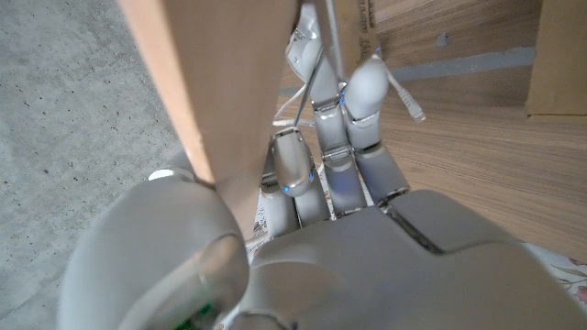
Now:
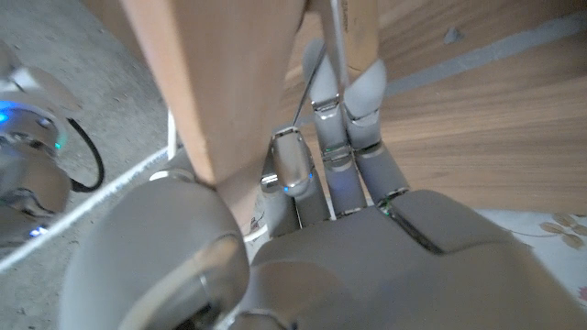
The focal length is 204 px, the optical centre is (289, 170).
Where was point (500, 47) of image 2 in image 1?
[477, 61]
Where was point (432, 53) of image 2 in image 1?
[425, 52]
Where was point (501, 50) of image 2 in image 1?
[477, 64]
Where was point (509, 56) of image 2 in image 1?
[483, 71]
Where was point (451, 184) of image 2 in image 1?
[424, 182]
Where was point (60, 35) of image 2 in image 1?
out of view
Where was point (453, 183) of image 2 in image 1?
[425, 181]
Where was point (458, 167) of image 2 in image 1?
[431, 166]
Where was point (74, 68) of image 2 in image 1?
out of view
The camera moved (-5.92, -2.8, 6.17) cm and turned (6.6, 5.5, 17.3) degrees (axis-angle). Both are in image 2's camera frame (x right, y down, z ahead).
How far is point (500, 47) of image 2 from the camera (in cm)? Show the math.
Match in image 1: (477, 61)
Lens distortion: small, but non-square pixels can throw off triangulation
Depth ≈ 20.3 cm
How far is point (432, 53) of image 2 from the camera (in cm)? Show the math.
Match in image 1: (425, 52)
Lens distortion: small, but non-square pixels can throw off triangulation
Depth ≈ 23.4 cm
